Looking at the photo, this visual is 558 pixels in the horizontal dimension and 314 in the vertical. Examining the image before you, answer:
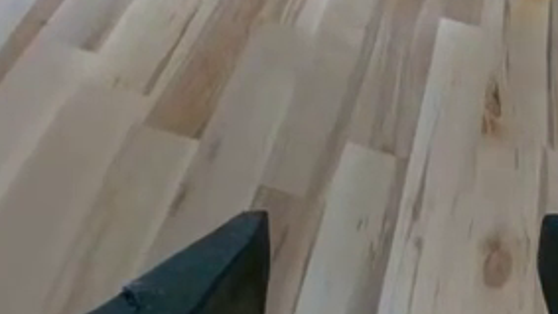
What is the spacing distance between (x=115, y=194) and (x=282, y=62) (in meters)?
0.147

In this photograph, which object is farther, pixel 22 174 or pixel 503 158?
pixel 503 158

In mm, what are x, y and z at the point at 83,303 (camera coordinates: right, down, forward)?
(-101, 76, 353)

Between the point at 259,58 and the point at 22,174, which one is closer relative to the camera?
the point at 22,174

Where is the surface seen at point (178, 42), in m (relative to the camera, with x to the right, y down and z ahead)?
(-0.069, -0.081, 0.458)

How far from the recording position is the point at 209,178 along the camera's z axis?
39.9 centimetres

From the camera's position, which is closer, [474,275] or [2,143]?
[474,275]

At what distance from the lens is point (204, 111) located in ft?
1.399

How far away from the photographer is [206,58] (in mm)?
452

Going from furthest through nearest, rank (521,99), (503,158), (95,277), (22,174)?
(521,99)
(503,158)
(22,174)
(95,277)

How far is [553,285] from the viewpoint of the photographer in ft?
0.322

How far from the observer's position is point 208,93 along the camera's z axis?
1.427 ft

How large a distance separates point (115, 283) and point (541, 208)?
0.262m

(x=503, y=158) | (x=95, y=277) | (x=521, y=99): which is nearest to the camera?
(x=95, y=277)

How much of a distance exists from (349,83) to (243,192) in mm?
114

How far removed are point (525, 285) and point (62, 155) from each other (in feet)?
0.948

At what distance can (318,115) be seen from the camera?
0.431 metres

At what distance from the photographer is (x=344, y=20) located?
1.580ft

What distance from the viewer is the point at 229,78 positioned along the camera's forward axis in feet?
1.456

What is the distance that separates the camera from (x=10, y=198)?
38.5 centimetres

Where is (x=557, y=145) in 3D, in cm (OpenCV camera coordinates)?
(19.5, -0.8, 42.8)

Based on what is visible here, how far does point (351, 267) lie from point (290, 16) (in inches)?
8.02

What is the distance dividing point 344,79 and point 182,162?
128mm
